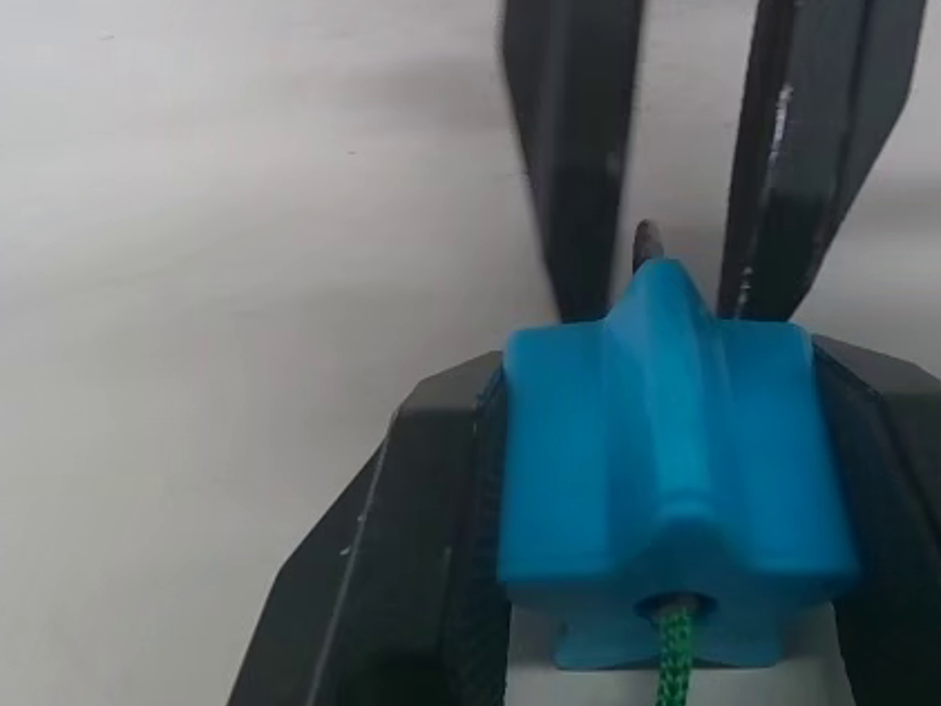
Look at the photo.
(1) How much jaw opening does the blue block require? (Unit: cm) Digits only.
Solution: 2.9
